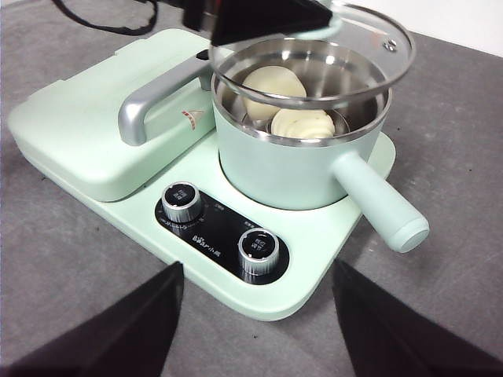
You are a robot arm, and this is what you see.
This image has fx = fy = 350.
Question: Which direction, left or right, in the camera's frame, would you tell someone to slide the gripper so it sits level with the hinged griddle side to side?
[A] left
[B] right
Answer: A

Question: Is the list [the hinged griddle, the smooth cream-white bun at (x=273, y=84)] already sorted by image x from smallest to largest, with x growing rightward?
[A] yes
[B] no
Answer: A

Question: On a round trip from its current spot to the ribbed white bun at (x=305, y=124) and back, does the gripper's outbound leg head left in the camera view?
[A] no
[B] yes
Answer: A

